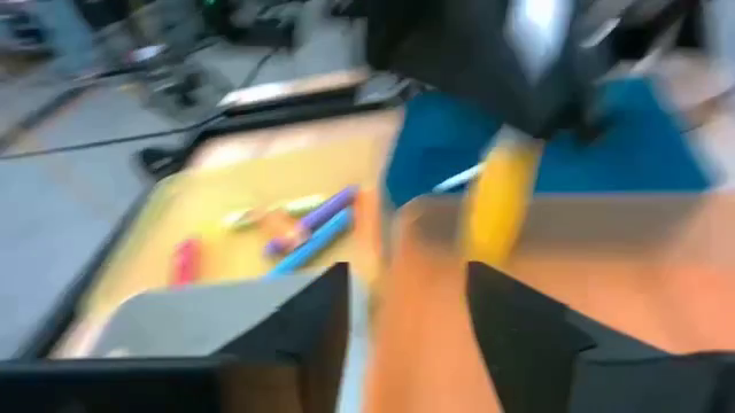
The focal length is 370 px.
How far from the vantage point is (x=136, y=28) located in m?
3.685

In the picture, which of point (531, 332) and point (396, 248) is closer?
point (531, 332)

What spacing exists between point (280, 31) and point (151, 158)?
20.51 inches

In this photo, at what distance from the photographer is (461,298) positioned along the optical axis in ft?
1.016

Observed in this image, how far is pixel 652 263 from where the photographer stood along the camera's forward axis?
0.294 metres

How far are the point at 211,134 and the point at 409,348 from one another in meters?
0.510

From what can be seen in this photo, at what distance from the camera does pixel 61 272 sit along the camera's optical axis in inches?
72.51

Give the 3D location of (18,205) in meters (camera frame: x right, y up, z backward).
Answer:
(-2.336, 0.028, -2.445)

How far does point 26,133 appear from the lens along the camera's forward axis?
3.393 m

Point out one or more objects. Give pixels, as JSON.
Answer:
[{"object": "yellow marker", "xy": [498, 201]}]

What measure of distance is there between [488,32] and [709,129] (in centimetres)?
45.2

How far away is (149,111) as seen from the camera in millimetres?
3173

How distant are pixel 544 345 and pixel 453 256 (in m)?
0.280

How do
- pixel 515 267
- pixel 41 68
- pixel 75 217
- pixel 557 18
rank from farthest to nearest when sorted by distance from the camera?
1. pixel 41 68
2. pixel 75 217
3. pixel 515 267
4. pixel 557 18

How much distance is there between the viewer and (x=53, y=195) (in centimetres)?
245.2

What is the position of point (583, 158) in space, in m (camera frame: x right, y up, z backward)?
(0.231, 0.056, -0.400)

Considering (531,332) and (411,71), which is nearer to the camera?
(531,332)

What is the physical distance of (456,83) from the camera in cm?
10.8
